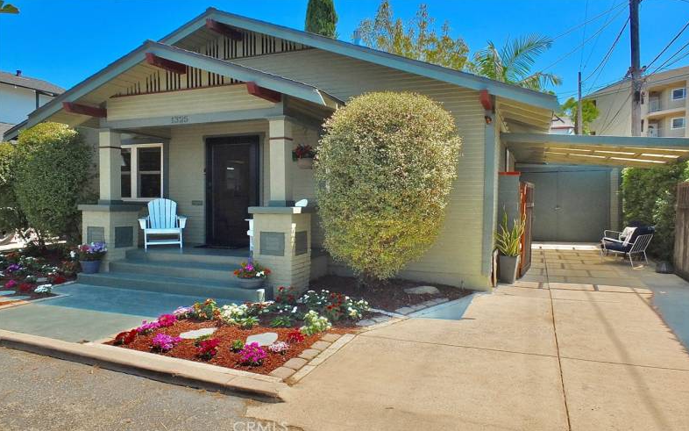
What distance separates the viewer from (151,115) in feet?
24.8

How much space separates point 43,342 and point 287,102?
14.5 ft

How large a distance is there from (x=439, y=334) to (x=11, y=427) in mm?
3912

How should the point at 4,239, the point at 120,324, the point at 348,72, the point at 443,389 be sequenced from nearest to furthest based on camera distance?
the point at 443,389
the point at 120,324
the point at 348,72
the point at 4,239

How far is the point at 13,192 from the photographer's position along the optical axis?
935 centimetres

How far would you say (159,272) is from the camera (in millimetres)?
7313

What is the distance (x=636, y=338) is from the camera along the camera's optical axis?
15.4 ft

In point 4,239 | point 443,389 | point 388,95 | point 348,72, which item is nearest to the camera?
point 443,389

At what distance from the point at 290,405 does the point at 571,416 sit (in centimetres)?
204

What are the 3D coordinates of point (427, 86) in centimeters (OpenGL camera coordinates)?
(142, 220, -741)

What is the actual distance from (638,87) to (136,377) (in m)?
13.7

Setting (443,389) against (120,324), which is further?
(120,324)

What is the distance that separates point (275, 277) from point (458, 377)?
11.3ft

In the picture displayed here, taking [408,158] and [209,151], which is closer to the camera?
[408,158]

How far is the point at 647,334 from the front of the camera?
4848 millimetres

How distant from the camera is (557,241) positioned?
1482cm

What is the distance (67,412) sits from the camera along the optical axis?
325 cm

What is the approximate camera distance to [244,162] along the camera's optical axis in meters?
8.84

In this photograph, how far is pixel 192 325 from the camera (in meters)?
5.18

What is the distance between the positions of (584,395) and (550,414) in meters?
0.49

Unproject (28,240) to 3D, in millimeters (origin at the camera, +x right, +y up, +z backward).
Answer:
(-7389, -573, -10171)

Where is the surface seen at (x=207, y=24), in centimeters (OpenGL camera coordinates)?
(-265, 369, -840)

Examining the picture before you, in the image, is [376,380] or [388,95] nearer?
[376,380]
